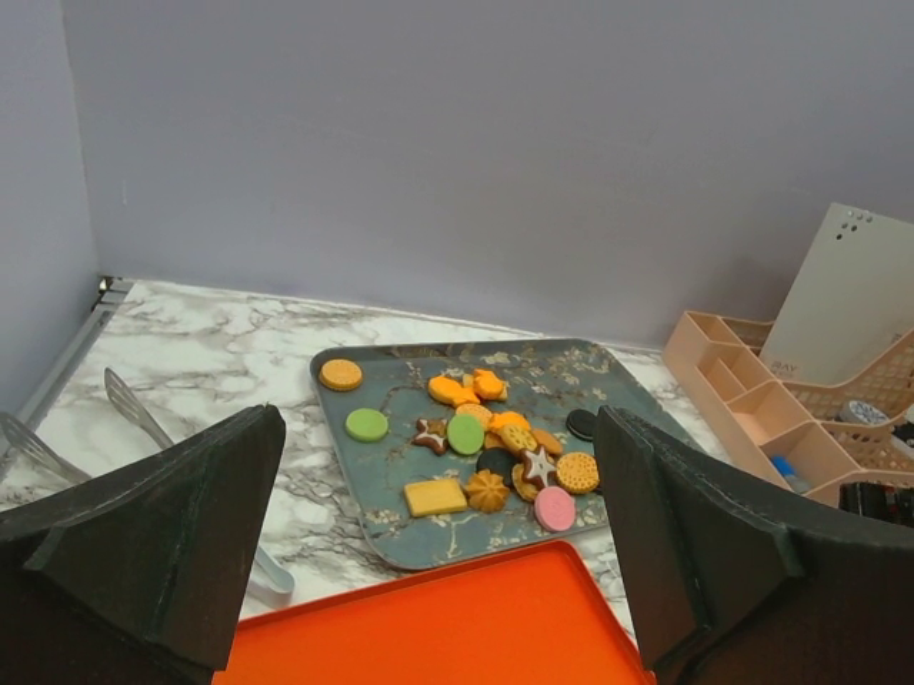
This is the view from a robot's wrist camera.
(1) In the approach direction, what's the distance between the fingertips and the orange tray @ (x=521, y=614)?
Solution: 4.9 centimetres
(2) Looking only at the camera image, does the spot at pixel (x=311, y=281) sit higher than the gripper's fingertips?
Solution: yes
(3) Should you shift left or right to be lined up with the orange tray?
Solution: right
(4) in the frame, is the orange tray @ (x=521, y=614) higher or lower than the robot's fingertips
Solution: lower
